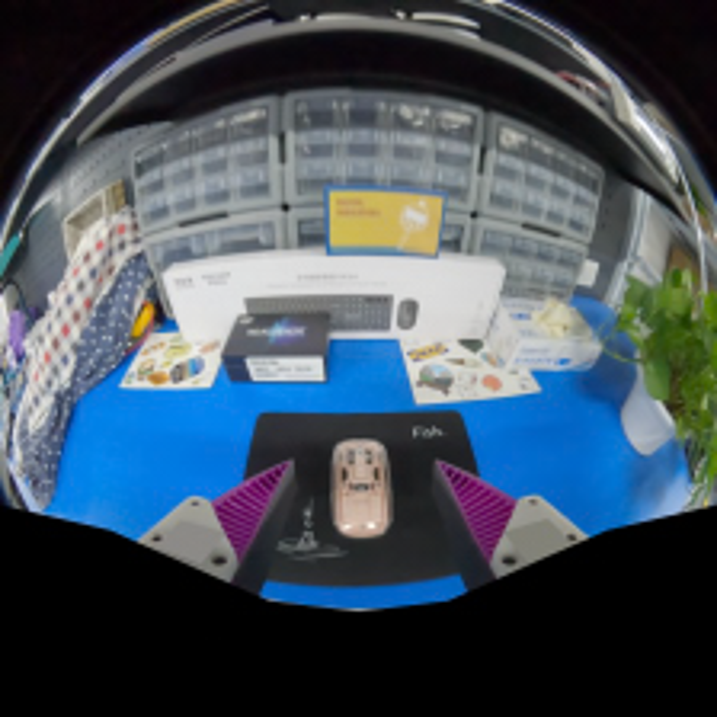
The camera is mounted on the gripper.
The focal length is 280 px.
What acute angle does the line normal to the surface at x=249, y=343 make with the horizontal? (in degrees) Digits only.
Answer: 87
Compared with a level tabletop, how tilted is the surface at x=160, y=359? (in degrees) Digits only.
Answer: 1
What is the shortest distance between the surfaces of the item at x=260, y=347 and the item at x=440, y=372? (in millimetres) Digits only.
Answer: 115
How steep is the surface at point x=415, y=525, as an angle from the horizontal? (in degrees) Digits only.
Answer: 1
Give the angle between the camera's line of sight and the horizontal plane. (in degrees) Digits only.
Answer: 43
